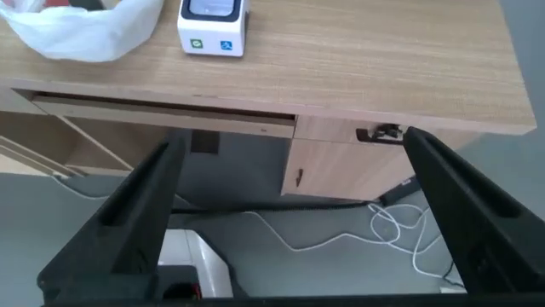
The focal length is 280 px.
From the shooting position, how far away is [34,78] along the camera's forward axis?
40.3 cm

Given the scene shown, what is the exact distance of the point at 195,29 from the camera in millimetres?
391

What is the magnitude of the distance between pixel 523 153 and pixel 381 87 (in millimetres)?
1246

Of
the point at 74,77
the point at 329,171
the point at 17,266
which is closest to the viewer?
the point at 74,77

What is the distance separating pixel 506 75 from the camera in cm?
45.5

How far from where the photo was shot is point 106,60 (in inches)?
16.27

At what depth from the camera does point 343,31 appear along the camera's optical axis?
45.9 cm

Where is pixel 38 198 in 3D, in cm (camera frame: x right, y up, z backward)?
(-85.2, -16.3, -100.7)

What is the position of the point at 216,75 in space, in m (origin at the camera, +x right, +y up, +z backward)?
(-0.083, 0.117, -0.417)

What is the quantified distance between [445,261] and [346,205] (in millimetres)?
418

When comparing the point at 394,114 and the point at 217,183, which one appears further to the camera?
the point at 217,183

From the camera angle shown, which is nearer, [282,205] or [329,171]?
[329,171]

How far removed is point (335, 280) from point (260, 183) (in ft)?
1.440

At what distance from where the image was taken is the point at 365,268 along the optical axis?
1.008 m

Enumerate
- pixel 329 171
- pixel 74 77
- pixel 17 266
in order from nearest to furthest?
pixel 74 77 → pixel 329 171 → pixel 17 266

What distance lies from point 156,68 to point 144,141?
637mm

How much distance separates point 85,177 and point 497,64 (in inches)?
49.24

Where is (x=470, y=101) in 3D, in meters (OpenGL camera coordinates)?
(0.311, 0.082, -0.434)

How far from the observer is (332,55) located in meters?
0.441

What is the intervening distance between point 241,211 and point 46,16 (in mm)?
811

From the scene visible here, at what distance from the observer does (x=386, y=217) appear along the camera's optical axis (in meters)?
1.086

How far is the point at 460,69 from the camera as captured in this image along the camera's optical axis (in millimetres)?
451

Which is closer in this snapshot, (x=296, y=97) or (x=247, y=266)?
(x=296, y=97)
